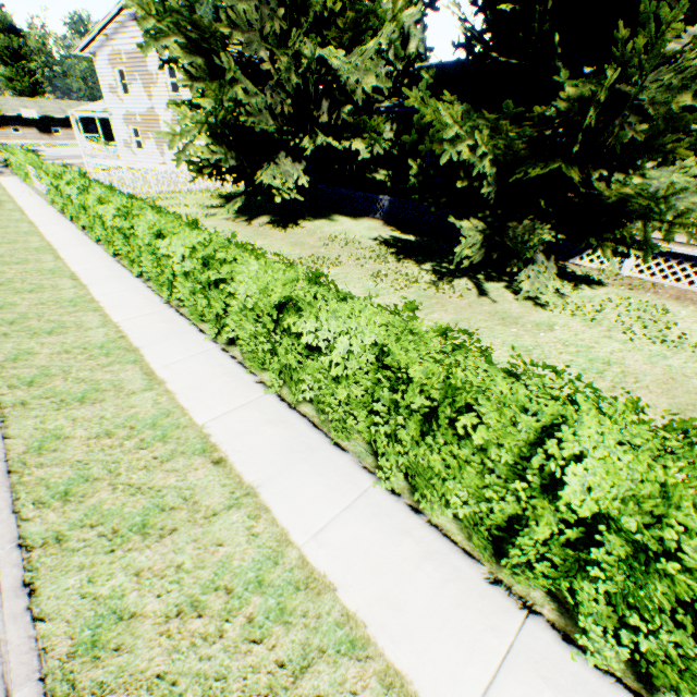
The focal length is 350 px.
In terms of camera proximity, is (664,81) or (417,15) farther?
(417,15)

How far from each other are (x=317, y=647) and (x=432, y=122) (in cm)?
949

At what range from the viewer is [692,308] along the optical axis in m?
8.82

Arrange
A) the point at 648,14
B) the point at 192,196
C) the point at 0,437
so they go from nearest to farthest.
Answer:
1. the point at 0,437
2. the point at 648,14
3. the point at 192,196

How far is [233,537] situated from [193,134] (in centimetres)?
1419

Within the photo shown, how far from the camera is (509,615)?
9.73 feet

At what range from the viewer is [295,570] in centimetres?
322

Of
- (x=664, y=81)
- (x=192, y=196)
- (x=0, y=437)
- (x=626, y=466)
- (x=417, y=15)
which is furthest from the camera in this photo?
(x=192, y=196)

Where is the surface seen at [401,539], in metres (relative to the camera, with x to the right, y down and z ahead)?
(0.53, 1.92, 3.50)

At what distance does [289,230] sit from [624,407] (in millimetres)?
13779

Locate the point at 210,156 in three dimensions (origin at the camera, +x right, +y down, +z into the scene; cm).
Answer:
(-531, -741, 1344)

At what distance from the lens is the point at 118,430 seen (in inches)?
182

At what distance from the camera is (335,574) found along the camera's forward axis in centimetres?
320

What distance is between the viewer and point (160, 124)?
25.2 m

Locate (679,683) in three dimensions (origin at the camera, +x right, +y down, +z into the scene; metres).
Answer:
(2.18, 2.21, 2.30)

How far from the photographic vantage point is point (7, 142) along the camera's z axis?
52594mm

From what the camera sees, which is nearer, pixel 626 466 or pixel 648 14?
pixel 626 466

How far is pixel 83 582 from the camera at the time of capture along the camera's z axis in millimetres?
3080

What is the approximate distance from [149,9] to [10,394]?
40.7 ft

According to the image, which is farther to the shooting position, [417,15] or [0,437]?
[417,15]

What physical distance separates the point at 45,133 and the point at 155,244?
236 ft

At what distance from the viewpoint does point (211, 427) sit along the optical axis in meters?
4.73

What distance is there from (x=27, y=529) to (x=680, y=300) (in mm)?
13857
